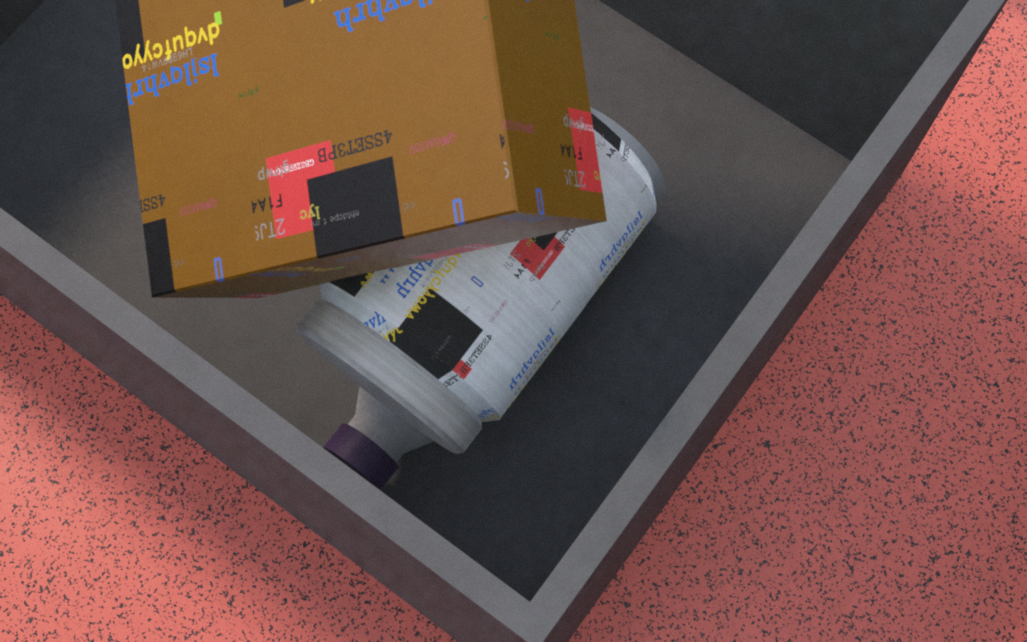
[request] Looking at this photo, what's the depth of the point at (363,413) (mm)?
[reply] 596 mm
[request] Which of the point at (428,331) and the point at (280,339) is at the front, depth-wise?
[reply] The point at (428,331)
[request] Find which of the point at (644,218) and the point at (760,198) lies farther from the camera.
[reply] The point at (760,198)
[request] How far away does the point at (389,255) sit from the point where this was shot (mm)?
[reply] 469 mm
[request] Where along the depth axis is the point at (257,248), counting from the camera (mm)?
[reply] 465 mm
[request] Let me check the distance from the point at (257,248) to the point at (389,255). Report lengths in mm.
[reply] 42 mm
